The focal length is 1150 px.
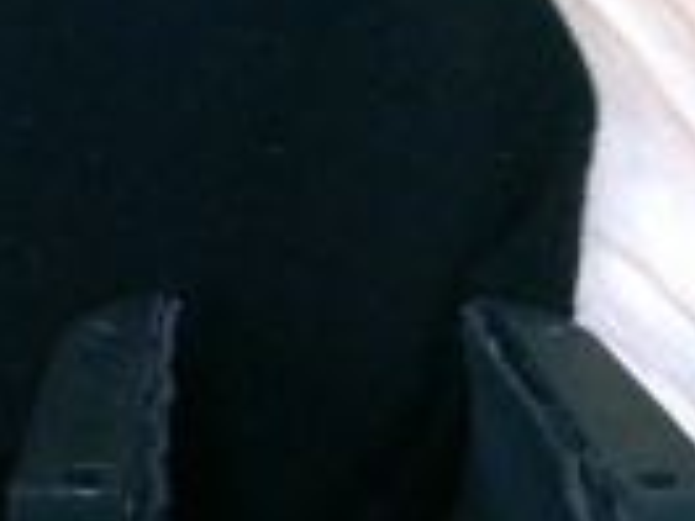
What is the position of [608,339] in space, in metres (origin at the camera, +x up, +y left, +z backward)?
(-0.008, -0.025, -0.116)

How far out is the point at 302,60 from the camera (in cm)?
10.2

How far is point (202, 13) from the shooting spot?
0.10 m

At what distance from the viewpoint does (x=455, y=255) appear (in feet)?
0.33

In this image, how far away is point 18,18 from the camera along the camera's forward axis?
0.335 ft

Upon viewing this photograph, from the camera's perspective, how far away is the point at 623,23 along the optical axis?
12.3cm

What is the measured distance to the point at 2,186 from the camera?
0.10m

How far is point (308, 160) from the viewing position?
0.10m

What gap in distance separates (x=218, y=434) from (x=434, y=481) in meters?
0.02

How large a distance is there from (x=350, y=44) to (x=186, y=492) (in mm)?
41

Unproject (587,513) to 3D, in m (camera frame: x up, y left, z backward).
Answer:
(-0.015, -0.014, -0.070)

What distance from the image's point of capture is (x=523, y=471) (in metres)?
0.08

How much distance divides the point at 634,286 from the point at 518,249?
2.3 cm

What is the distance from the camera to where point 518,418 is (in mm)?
81

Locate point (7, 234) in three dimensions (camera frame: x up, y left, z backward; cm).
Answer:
(0.2, 3.0, -9.9)

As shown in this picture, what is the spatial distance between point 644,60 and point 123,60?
54mm
